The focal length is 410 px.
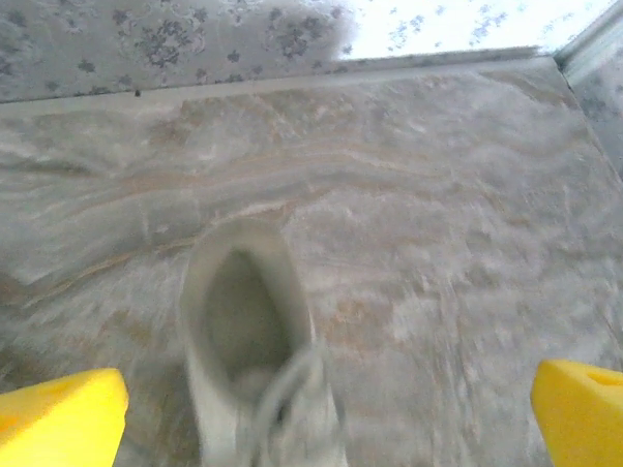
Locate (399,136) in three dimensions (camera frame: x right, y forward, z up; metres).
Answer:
(0.088, 0.401, 0.096)

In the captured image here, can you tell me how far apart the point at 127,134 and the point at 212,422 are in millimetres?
230

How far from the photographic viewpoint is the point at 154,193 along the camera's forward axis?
310mm

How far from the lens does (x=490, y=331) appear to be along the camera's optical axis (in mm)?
358

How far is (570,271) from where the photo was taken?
41.0 cm

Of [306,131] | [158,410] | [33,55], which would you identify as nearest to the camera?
[158,410]

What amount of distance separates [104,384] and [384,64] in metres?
0.420

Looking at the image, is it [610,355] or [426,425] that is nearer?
[426,425]

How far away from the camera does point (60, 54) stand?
291 mm

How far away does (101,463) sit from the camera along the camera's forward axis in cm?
8.6

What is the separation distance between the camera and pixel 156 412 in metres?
0.263

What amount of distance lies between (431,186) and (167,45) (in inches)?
10.28

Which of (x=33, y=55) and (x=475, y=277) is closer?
(x=33, y=55)

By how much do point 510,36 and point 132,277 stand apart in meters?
0.494

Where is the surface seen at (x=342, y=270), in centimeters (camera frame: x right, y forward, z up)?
(2.5, 33.5, -3.0)

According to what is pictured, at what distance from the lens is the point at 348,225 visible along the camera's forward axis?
35.0cm

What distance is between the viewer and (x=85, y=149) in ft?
1.003

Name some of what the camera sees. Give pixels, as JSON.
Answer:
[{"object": "blurred shoe", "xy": [243, 400]}]
